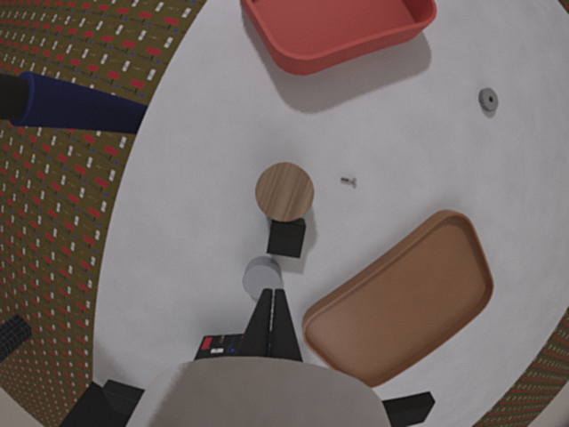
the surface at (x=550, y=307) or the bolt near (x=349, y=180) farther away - the surface at (x=550, y=307)
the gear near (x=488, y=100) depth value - 0.241m
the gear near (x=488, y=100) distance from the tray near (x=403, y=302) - 0.287m
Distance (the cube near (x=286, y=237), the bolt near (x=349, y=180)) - 0.091m
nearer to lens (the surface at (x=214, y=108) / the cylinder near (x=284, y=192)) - the cylinder near (x=284, y=192)
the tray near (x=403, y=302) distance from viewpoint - 0.305m
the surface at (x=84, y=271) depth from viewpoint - 1.073m
